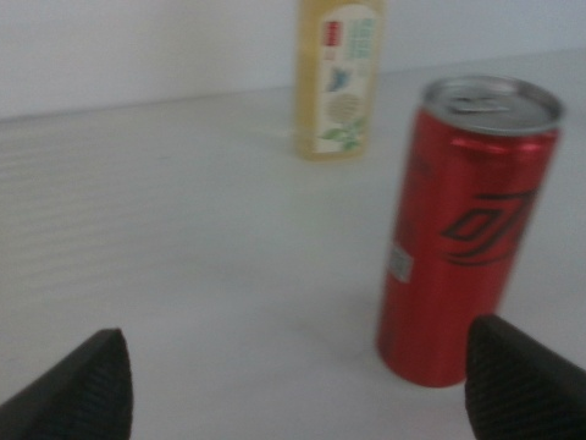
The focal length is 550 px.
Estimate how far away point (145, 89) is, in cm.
55.7
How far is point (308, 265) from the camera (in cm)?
36.5
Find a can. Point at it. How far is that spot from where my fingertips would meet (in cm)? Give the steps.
Where the fingertips would meet: at (303, 364), depth ≈ 11.9 cm
Can: at (466, 229), depth ≈ 22.3 cm
Forward = object depth − fingertip depth = 22.3 − 11.9 = 10.4 cm
Right of the fingertips ≈ 6.9 cm
Down from the fingertips ≈ -2.8 cm
Total distance = √(forward² + right² + down²) = √(10.4² + 6.9² + (-2.8)²) = 12.8 cm
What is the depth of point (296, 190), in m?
0.444
